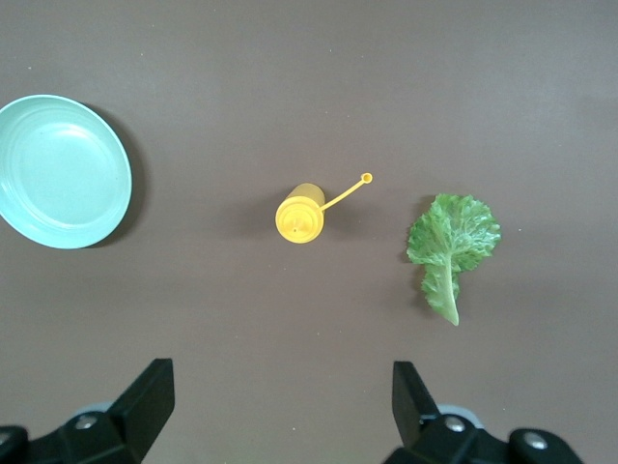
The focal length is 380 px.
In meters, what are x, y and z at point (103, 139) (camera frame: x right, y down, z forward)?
(-0.272, -0.123, 0.485)

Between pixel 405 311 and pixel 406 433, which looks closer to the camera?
pixel 406 433

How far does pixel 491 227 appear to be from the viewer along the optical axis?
19.51 inches

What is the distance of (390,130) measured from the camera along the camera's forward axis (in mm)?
479

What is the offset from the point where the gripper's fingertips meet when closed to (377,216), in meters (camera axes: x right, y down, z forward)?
(0.099, -0.083, 0.341)

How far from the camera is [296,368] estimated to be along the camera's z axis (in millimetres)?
565

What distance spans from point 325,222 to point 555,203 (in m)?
0.31

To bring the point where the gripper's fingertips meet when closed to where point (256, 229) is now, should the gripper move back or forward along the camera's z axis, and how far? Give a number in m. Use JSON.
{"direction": "forward", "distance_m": 0.352}

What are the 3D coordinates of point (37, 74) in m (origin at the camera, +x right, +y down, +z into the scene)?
(-0.356, -0.206, 0.480)

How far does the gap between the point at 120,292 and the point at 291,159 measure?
31.8 centimetres

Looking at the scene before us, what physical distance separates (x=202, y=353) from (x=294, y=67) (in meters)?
0.43

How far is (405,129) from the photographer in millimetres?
477

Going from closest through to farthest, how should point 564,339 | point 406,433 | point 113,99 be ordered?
point 406,433 < point 113,99 < point 564,339

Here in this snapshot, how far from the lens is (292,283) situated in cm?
53.2

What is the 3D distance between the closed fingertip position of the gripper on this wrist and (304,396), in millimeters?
455

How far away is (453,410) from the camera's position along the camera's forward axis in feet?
1.84

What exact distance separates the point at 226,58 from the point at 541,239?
0.48 m

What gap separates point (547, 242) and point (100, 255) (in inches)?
24.62

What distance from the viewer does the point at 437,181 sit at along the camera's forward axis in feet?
1.61

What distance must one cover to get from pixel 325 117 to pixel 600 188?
1.216 feet

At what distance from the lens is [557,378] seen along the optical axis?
1.806 feet

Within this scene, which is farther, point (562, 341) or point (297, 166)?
point (562, 341)

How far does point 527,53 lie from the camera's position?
452 mm

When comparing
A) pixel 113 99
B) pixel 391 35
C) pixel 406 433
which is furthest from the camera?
pixel 113 99

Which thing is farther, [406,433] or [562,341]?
[562,341]

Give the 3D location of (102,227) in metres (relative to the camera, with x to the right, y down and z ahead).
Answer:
(-0.283, -0.008, 0.504)

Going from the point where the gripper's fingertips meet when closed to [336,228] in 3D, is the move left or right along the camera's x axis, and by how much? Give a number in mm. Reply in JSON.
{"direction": "right", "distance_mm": 45}
